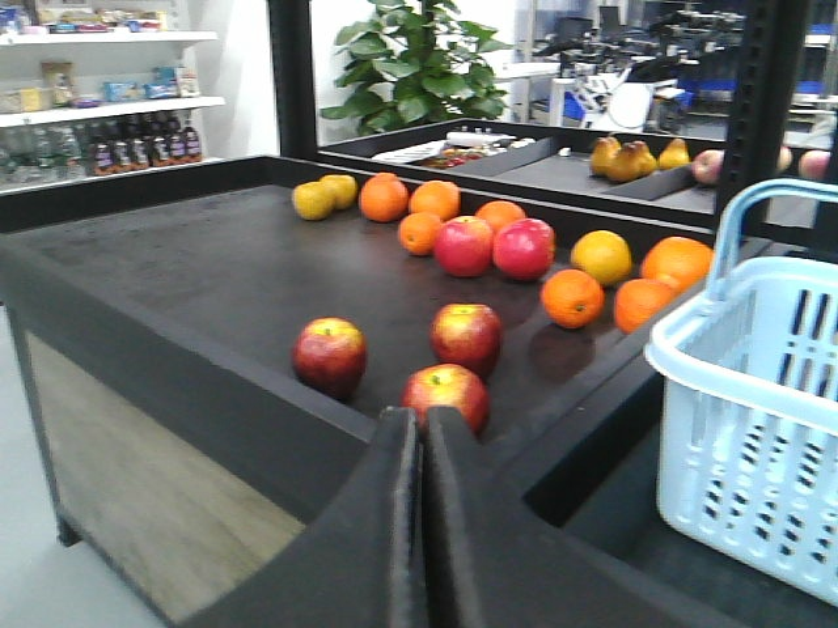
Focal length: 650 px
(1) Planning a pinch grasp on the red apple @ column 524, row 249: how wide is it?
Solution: Approximately 8.9 centimetres.
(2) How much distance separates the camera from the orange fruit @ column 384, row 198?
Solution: Approximately 127.1 centimetres.
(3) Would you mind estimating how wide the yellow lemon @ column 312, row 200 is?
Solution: Approximately 8.3 centimetres.
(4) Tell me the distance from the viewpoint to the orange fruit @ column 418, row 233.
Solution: Approximately 107.7 centimetres.
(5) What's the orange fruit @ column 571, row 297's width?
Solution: Approximately 7.1 centimetres.
